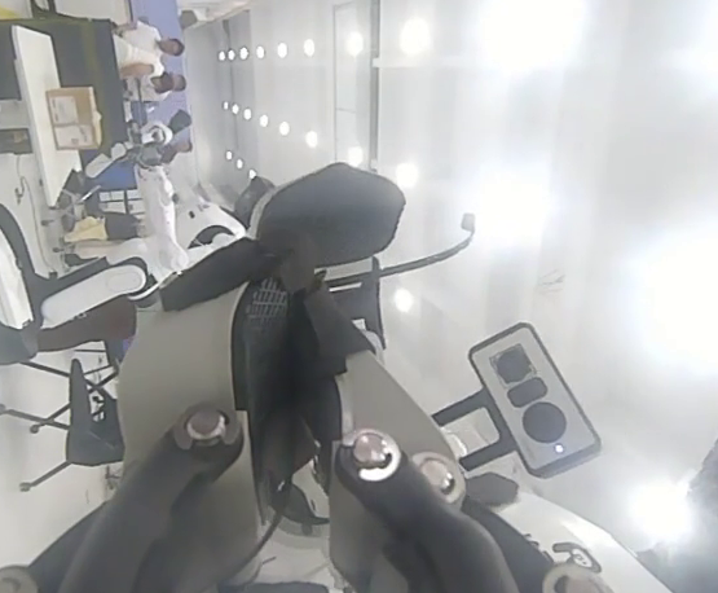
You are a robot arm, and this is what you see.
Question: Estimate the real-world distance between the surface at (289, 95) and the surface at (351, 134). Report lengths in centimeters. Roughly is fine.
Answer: Straight-line distance, the surface at (289, 95) to the surface at (351, 134): 93 centimeters.

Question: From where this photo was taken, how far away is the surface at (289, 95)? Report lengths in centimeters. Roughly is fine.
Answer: The surface at (289, 95) is at a depth of 686 centimeters.

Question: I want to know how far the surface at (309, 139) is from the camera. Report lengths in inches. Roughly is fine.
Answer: The surface at (309, 139) lies at roughly 274 inches from the camera.

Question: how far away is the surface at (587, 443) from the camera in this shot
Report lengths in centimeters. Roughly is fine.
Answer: Relative to the camera, the surface at (587, 443) sits at a depth of 26 centimeters.

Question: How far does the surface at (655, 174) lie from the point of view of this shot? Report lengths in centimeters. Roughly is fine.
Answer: The surface at (655, 174) is at a depth of 416 centimeters.

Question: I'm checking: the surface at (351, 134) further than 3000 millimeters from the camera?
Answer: Yes

